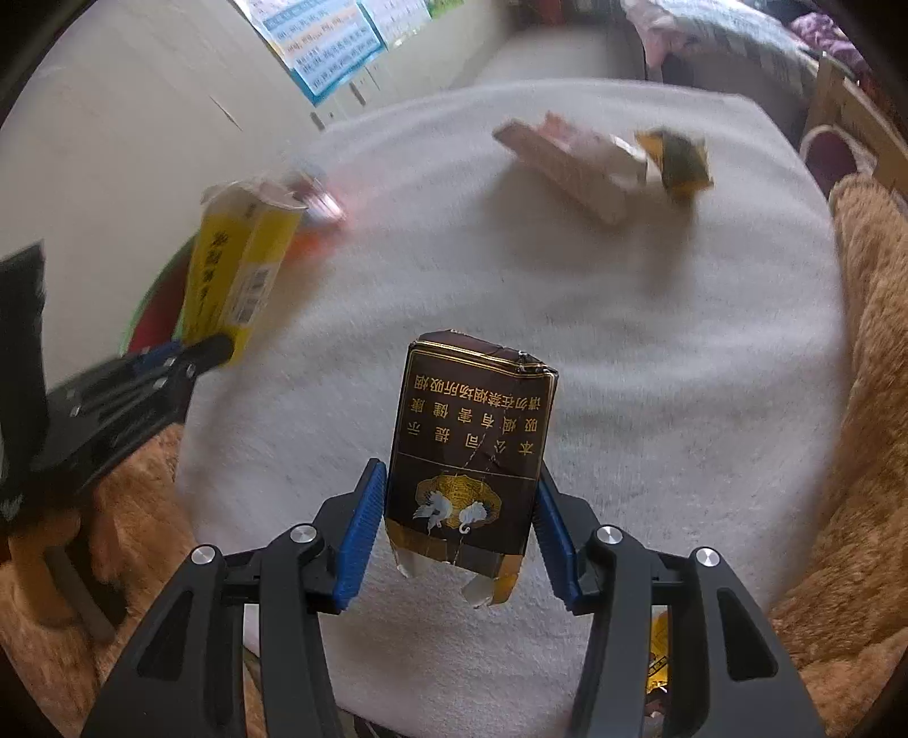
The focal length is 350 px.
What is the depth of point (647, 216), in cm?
17.1
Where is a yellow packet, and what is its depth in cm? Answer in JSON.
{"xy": [219, 265], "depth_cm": 15.1}
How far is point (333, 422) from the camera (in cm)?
19.3
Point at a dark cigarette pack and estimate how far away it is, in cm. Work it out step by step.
Location: (474, 408)
Endpoints: (391, 452), (537, 479)
Span in the image = √((537 - 391)² + (479 - 452)²) = 148 px
True span ≈ 4.6 cm
Depth = focal length × true span / span in the image = 350 × 4.6 / 148 = 10.9 cm
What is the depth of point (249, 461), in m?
0.21
